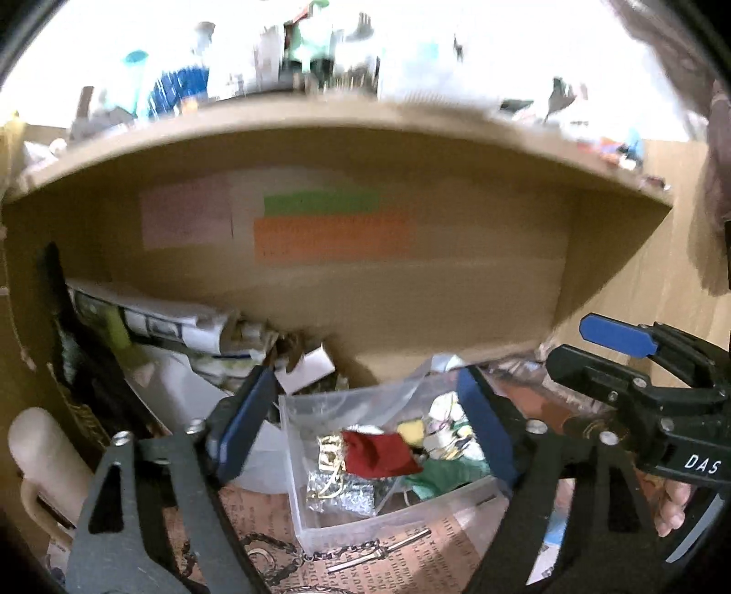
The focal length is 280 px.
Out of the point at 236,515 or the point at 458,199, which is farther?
the point at 458,199

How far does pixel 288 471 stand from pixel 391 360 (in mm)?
269

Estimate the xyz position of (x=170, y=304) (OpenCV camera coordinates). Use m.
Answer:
(-0.215, 0.011, 0.256)

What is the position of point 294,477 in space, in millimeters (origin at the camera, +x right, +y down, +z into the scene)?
(-58, 152, 192)

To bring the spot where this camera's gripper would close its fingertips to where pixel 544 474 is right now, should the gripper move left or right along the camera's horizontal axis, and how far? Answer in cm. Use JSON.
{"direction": "right", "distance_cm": 4.5}

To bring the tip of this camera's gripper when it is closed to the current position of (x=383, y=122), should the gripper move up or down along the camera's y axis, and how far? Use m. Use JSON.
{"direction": "up", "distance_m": 0.124}

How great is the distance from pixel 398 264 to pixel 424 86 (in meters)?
0.29

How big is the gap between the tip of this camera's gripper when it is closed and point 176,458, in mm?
93

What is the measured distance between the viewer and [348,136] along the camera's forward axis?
0.16 metres

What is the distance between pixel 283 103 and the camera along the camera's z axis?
111 mm

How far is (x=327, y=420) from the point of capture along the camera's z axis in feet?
1.08

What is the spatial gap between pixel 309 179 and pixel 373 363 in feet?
0.94

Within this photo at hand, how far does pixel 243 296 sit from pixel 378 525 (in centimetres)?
32.1

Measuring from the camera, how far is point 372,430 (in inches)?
11.70

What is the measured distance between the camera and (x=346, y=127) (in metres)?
0.14

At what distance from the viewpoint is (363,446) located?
23.5 centimetres

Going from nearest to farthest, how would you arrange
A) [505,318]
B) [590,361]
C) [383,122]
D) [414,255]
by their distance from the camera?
[590,361] → [383,122] → [414,255] → [505,318]

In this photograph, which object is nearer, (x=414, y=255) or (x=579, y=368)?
(x=579, y=368)

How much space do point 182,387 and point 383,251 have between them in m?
0.30

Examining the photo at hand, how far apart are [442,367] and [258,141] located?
0.42 meters

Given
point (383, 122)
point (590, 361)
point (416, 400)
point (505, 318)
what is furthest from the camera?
point (505, 318)

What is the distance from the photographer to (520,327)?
460mm

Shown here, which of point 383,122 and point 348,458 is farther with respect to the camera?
point 348,458

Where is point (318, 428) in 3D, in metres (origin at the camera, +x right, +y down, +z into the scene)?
(-0.059, 0.169, 0.324)

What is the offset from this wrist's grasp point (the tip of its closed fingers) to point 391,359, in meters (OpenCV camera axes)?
(0.042, 0.067, 0.305)

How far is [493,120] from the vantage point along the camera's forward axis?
5.08 inches

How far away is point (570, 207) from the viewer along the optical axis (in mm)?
386
